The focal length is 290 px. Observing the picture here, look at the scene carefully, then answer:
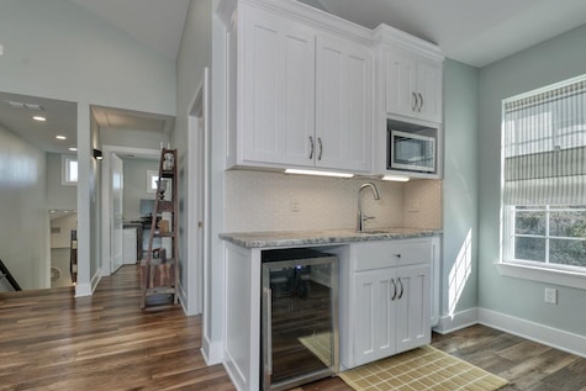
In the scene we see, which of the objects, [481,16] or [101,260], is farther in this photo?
[101,260]

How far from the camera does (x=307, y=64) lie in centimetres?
210

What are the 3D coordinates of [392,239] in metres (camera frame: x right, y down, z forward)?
(0.73, 0.33, 2.10)

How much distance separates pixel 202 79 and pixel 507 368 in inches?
123

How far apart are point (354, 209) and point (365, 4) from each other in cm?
177

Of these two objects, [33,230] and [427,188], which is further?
[33,230]

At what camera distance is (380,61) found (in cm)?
238

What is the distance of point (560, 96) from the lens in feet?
8.22

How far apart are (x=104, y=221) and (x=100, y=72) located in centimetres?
237

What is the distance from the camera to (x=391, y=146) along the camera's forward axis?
241 centimetres

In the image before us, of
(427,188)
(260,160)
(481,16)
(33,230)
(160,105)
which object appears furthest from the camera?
(33,230)

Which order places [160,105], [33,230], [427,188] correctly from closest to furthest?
1. [427,188]
2. [160,105]
3. [33,230]

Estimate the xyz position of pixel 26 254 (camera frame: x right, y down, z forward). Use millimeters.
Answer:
(-5137, 1163, 5587)

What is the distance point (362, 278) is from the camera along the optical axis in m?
1.96

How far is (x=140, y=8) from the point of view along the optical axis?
3522mm

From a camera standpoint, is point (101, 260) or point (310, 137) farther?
point (101, 260)

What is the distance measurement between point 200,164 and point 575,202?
3.35 metres

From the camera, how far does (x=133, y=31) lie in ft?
12.9

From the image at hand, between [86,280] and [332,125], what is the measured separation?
370 centimetres

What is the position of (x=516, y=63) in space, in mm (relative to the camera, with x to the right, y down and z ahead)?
(2075, -1211, 2800)

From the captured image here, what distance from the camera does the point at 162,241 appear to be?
5978mm

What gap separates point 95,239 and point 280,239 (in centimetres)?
389

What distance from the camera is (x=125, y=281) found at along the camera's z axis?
4.47 meters
